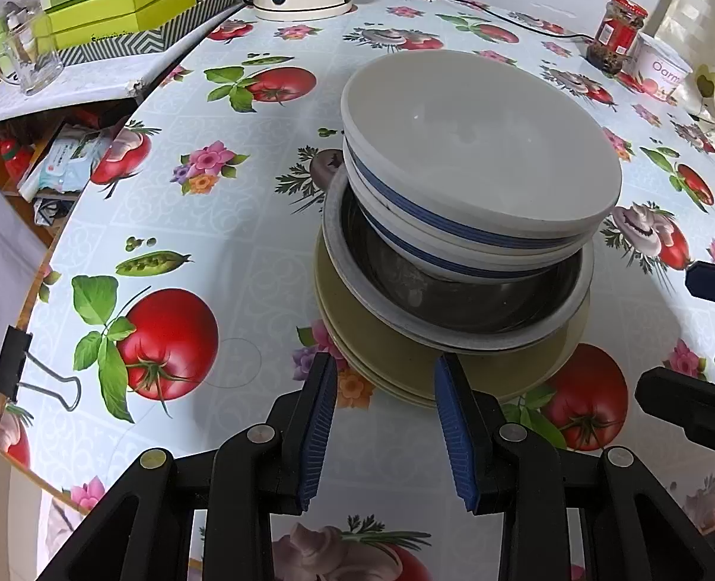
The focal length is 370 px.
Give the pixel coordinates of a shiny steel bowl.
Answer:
(445, 301)

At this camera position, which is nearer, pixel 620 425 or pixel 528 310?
pixel 528 310

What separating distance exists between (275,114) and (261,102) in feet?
0.08

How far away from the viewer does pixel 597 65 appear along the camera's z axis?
40.0 cm

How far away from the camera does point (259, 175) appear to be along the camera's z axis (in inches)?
9.57

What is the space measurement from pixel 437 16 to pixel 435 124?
1.478 feet

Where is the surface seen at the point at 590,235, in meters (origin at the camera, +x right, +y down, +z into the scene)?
(0.078, -0.018, 0.104)

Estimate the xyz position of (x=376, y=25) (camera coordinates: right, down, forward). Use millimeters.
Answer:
(19, -340, 381)

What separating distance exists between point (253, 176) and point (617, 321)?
0.27 metres

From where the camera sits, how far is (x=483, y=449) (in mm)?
73

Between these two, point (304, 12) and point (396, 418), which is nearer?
point (396, 418)

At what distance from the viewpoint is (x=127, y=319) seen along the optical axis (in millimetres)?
191

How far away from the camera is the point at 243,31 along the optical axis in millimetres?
366

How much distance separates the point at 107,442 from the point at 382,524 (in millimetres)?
153

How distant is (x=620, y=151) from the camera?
0.29m

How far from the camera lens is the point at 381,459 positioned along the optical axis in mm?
164

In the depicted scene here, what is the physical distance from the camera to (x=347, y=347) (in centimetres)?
16.4

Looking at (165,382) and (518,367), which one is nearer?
(518,367)
